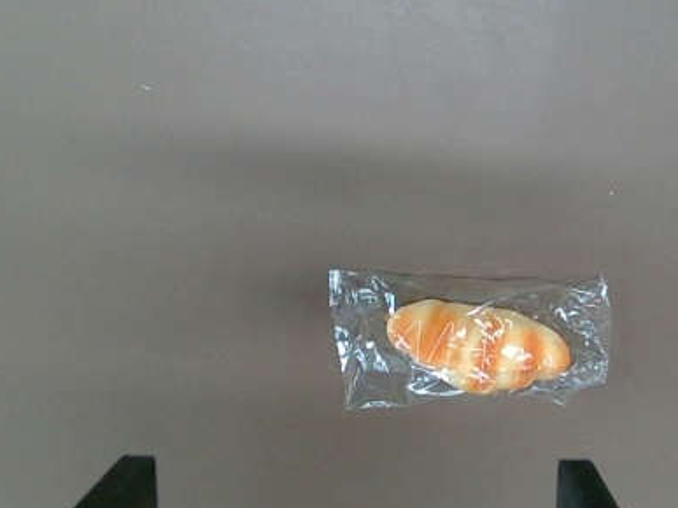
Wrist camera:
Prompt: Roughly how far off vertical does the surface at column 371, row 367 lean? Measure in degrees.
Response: 76

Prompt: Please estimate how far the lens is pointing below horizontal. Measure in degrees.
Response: 73

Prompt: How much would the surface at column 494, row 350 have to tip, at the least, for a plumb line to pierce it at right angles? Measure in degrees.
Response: 13

